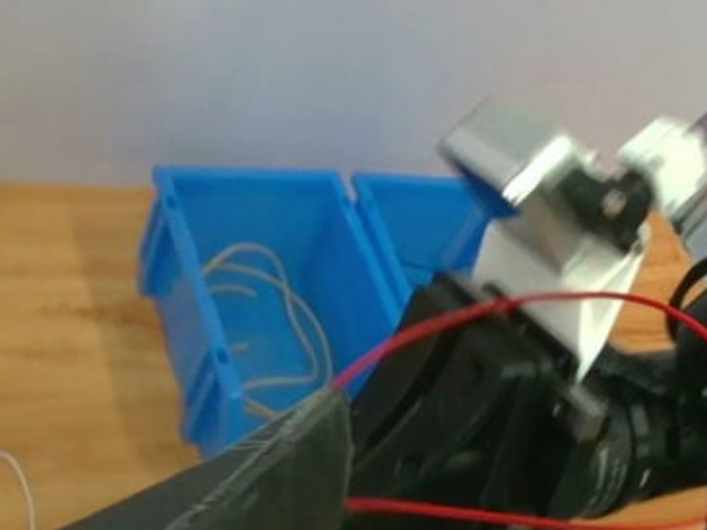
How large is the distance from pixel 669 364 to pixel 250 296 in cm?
52.3

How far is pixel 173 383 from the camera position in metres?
0.69

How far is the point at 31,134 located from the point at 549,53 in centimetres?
45.5

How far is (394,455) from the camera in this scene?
0.24 meters

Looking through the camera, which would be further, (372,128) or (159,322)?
(372,128)

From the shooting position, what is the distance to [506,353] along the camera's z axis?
0.748 ft

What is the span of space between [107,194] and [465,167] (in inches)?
24.26

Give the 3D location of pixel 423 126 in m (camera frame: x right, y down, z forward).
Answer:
(0.072, -0.138, 0.849)

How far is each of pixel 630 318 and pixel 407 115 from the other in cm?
35.7

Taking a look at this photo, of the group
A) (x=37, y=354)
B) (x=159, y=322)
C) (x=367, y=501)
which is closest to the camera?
(x=367, y=501)

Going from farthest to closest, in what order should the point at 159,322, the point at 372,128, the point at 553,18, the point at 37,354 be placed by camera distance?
1. the point at 372,128
2. the point at 553,18
3. the point at 159,322
4. the point at 37,354

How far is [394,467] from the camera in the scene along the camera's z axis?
23.9cm

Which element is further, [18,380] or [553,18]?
[553,18]

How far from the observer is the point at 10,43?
26.13 inches

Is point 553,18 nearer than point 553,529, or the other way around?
point 553,529

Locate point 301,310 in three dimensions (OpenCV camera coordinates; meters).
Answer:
(-0.042, 0.041, 0.774)

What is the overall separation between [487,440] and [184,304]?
0.46 metres

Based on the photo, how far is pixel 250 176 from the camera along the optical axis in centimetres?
70.2

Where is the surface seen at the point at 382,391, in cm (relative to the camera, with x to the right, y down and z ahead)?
(0.9, 3.8, 25.3)

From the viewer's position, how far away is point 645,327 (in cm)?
94.5

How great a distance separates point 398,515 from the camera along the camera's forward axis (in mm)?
241

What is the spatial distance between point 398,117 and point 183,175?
9.29 inches

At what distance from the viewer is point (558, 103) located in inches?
34.36
